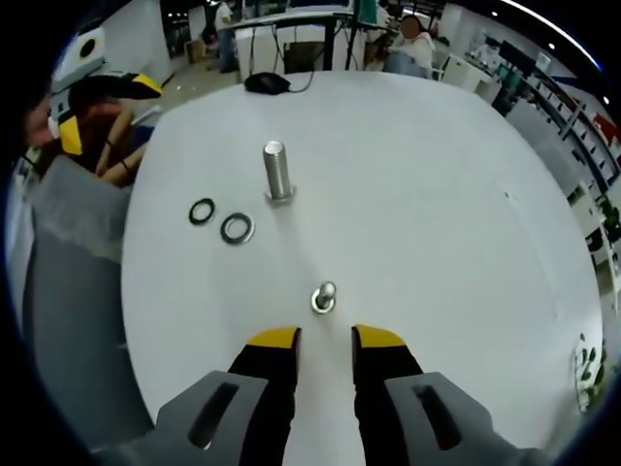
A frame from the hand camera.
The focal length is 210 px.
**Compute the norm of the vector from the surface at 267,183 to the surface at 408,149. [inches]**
8 inches

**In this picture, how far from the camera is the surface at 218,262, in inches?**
7 inches

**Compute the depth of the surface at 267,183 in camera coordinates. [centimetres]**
22 centimetres

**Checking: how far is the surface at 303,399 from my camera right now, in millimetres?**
129 millimetres

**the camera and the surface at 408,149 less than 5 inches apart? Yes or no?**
no

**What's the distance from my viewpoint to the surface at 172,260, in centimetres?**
18 centimetres

